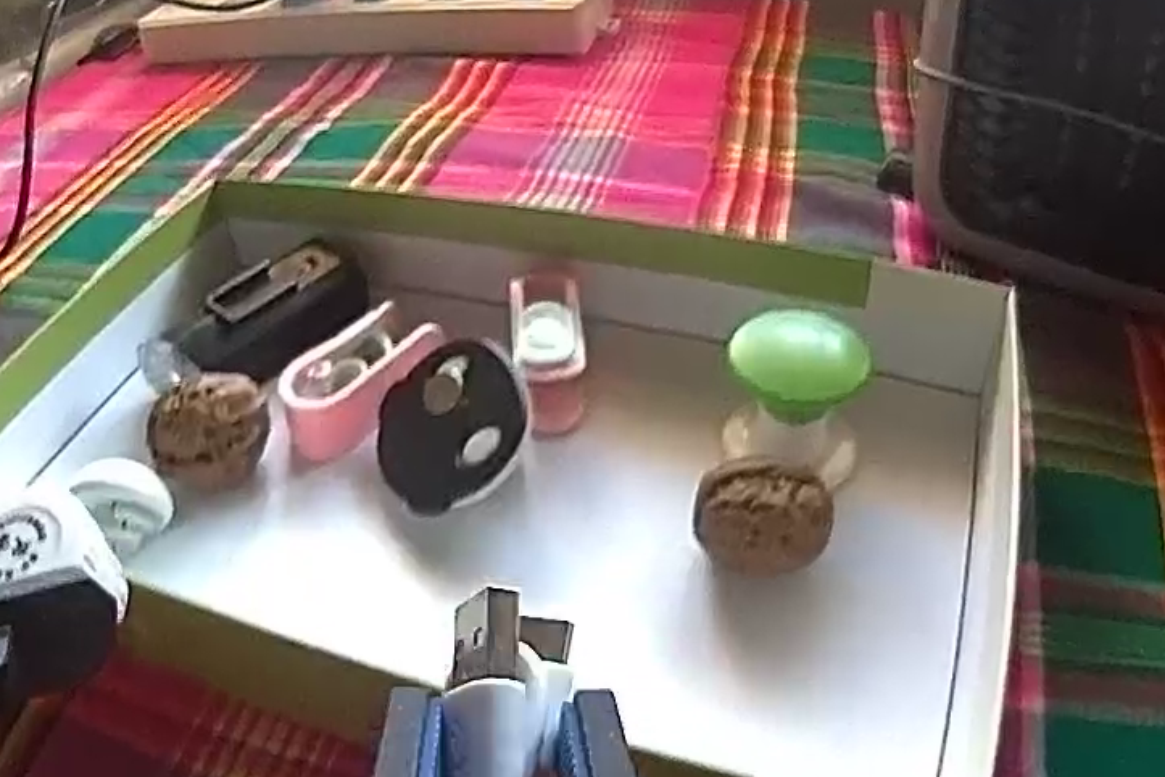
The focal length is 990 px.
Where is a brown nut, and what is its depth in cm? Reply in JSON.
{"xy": [205, 426], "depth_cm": 22.8}
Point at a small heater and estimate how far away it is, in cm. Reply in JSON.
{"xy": [1119, 24], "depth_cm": 21.0}
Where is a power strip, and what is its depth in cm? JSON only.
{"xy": [537, 10], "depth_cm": 42.4}
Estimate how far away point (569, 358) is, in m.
0.237
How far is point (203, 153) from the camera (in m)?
0.397
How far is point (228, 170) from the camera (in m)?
0.383
